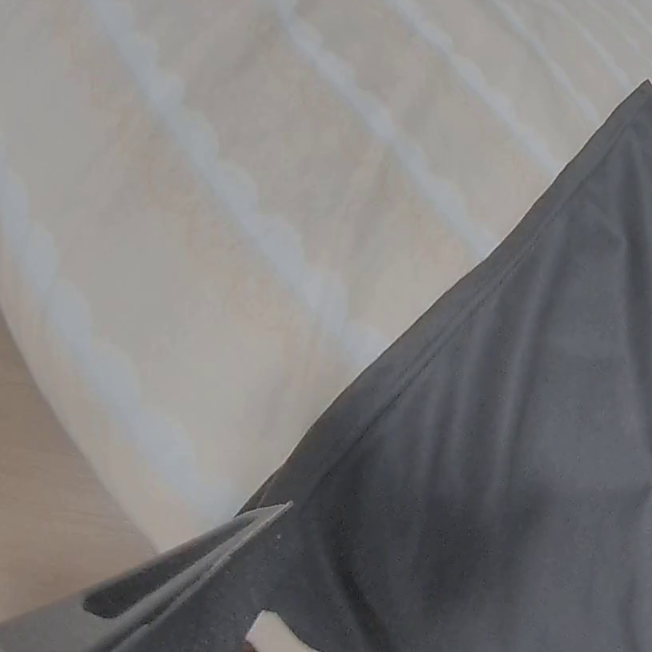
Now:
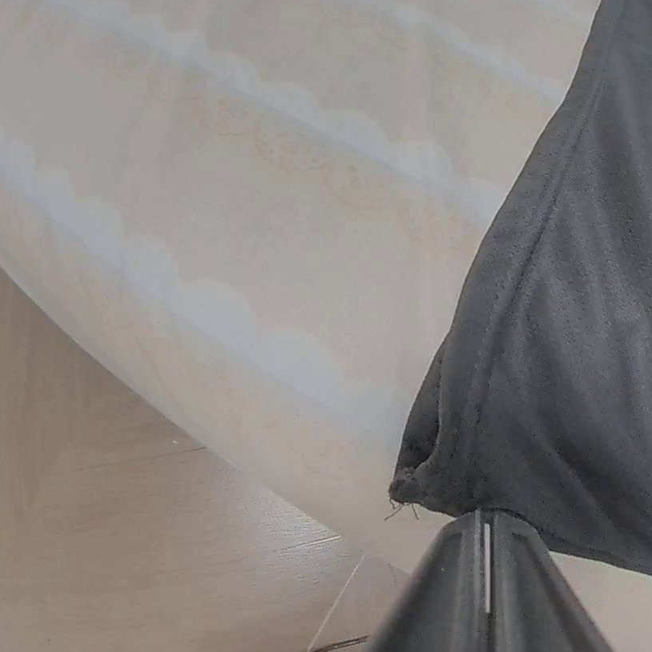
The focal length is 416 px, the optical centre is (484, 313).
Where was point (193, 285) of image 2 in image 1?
[99, 344]
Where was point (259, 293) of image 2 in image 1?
[149, 373]
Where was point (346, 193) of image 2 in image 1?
[247, 304]
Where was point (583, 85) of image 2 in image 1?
[514, 244]
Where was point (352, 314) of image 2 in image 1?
[216, 417]
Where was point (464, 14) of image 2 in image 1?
[435, 135]
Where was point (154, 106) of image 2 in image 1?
[116, 150]
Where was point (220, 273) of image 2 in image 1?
[123, 343]
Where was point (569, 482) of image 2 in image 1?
[346, 606]
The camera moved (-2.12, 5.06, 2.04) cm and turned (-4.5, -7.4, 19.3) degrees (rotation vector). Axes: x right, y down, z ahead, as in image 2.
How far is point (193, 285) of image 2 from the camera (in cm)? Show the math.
In image 1: (99, 344)
Lens distortion: too large to triangulate
Depth: about 10.9 cm
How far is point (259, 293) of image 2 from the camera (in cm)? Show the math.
In image 1: (149, 373)
Lens distortion: too large to triangulate
Depth: about 11.3 cm
